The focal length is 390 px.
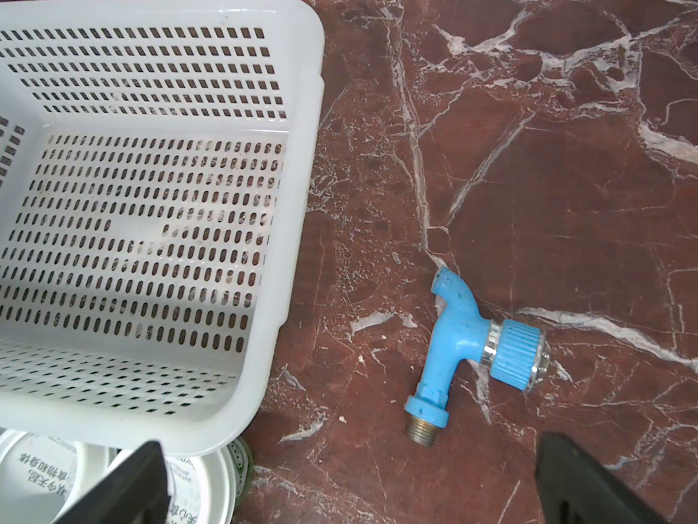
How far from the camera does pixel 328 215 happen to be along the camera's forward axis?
0.323 meters

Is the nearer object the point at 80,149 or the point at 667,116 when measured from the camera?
the point at 667,116

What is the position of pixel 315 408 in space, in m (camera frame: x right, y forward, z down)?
(-0.024, 0.286, 0.097)

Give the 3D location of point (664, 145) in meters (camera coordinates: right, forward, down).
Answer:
(0.249, 0.298, -0.086)

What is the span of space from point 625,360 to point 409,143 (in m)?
0.217

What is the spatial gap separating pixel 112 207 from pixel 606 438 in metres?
0.420

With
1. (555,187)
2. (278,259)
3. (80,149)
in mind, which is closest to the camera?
(278,259)

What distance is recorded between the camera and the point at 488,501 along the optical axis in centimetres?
25.7

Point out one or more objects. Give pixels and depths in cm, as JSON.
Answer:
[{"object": "blue tap", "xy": [459, 347], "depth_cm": 26.0}]

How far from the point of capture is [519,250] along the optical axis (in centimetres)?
29.4

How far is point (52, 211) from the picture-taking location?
355mm

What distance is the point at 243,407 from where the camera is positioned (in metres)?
0.188

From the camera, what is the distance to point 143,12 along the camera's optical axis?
0.271 meters

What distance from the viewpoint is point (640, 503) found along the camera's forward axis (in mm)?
73

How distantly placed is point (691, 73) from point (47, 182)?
22.82 inches

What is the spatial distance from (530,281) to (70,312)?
0.367 metres

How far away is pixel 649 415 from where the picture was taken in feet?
0.841
